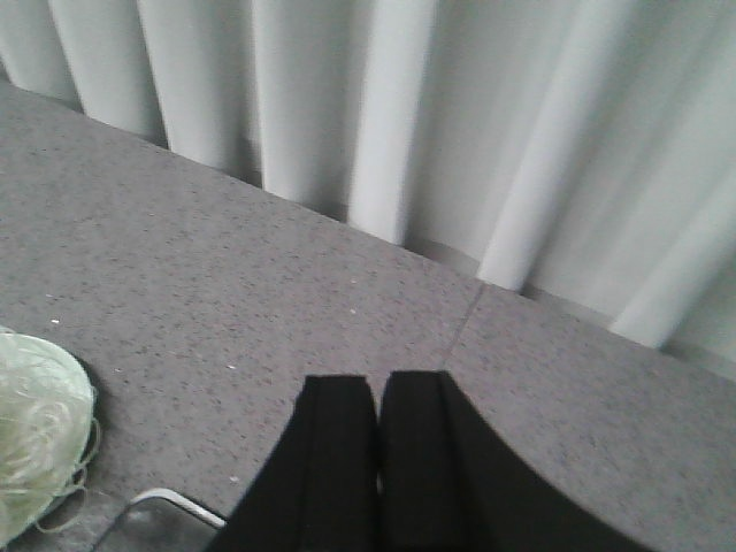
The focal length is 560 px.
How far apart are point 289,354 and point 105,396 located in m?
0.148

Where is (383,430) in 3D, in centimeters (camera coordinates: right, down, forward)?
(0.3, 2.8, 9.5)

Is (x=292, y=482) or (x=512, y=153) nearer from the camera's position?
(x=292, y=482)

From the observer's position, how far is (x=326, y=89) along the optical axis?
0.539m

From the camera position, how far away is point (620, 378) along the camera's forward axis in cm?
50.0

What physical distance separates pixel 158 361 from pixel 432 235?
296 millimetres

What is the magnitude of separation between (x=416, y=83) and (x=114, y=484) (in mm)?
375

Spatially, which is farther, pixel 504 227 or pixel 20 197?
pixel 20 197

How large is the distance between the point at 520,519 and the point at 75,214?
613mm

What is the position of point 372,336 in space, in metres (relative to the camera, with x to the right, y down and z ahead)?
(0.007, 0.067, 0.512)

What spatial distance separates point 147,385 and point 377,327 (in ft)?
0.658

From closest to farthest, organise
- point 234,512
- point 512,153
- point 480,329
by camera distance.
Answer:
point 234,512
point 512,153
point 480,329

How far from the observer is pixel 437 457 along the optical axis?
8.6cm

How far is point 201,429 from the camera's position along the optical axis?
44.1cm

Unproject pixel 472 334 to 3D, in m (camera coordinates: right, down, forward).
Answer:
(0.099, 0.065, 0.521)

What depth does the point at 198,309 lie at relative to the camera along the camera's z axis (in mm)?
518

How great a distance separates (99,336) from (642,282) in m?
0.473

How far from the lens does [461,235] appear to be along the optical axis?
58.6cm

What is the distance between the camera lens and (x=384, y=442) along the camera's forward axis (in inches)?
3.58

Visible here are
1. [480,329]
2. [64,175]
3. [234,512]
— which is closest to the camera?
[234,512]

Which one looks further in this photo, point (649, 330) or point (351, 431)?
point (649, 330)

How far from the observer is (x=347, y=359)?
0.494 metres

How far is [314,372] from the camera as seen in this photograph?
0.483 metres
